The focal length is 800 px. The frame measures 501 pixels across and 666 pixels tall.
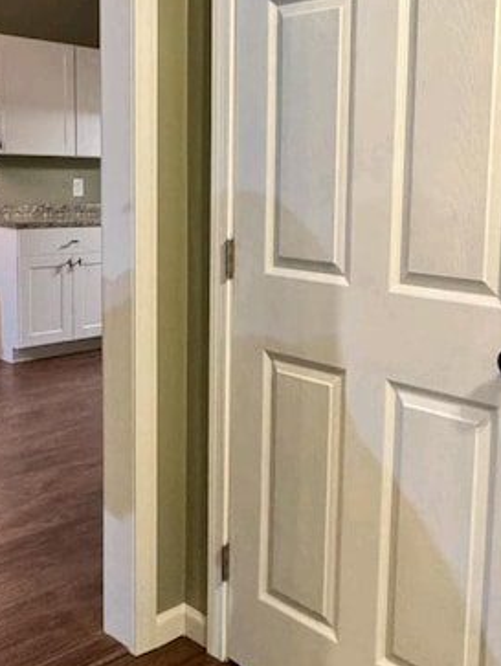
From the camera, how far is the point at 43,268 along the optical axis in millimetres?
4970

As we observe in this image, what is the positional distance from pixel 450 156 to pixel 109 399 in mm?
1059

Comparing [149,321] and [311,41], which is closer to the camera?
[311,41]

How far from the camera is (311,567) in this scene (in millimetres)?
1789

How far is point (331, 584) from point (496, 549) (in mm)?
438

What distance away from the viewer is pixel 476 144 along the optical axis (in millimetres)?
1336

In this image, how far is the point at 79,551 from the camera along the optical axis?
2.65 m

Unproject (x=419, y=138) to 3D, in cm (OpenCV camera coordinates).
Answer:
(31, -36, 141)

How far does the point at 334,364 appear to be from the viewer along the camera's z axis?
1.65m

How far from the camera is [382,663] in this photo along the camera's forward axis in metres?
1.68

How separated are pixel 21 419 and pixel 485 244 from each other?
3091 millimetres

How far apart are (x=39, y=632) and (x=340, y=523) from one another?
971 mm

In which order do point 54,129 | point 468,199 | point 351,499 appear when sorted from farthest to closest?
point 54,129 → point 351,499 → point 468,199

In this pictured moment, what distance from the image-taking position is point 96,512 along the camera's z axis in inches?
116

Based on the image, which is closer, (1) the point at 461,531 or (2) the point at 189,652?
(1) the point at 461,531

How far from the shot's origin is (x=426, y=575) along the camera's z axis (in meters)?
1.56

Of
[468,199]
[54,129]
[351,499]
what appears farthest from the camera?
[54,129]

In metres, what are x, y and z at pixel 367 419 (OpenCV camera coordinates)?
(0.24, 0.17, 1.61)

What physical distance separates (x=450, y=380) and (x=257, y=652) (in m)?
0.91

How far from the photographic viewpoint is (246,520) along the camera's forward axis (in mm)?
1927

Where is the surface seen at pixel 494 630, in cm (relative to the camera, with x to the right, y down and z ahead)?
(44, 53, 147)

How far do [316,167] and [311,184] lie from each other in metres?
0.04

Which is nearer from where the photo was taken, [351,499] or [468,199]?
[468,199]
